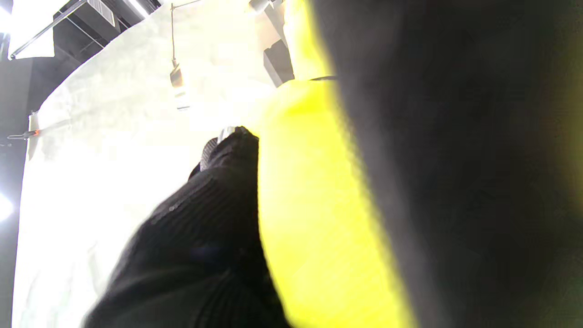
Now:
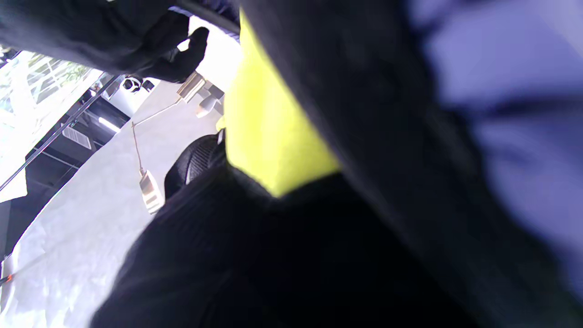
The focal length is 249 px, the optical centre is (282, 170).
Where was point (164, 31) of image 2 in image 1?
out of view
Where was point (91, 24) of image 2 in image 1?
out of view
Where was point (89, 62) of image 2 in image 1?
out of view
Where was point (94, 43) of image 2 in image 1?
out of view
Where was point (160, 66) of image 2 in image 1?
out of view
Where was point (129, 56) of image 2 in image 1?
out of view
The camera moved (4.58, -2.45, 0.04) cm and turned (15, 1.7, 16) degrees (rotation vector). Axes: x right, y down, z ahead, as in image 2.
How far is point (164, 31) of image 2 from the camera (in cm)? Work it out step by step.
In image 1: out of view, so can't triangulate
Estimated depth: about 18.1 cm
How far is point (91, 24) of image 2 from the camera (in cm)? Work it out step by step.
In image 1: out of view, so can't triangulate
Estimated depth: about 15.1 cm
